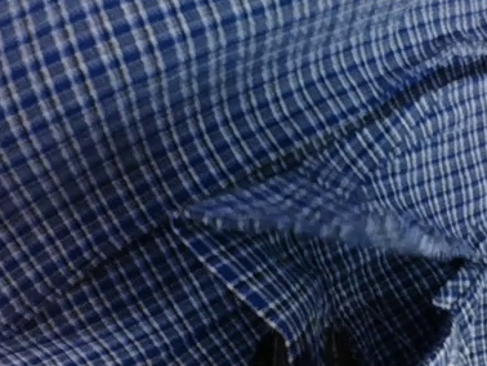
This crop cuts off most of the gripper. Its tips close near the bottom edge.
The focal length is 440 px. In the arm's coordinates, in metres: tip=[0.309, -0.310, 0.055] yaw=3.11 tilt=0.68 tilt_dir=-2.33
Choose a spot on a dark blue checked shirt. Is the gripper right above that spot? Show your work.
Dark blue checked shirt: pixel (366, 99)
Going straight down, the gripper lands at: (259, 310)
Offset right in the image ≈ 0.048 m
Offset up in the image ≈ 0.064 m
Image right, in the arm's axes = (cos(yaw), sin(yaw)) = (cos(3.11), sin(3.11)) = (-1.000, 0.032)
Image up, in the arm's axes = (-sin(yaw), cos(yaw)) = (-0.032, -1.000)
Move = offset right × image right + offset up × image up = 0.048 × (-1.000, 0.032) + 0.064 × (-0.032, -1.000) = (-0.050, -0.062) m
New position = tip + move = (0.309, -0.310) + (-0.050, -0.062) = (0.259, -0.372) m
Length of the move = √((-0.050)² + (-0.062)²) = 0.080 m
Lined up (within 0.02 m)? 0.080 ≥ 0.02, so no
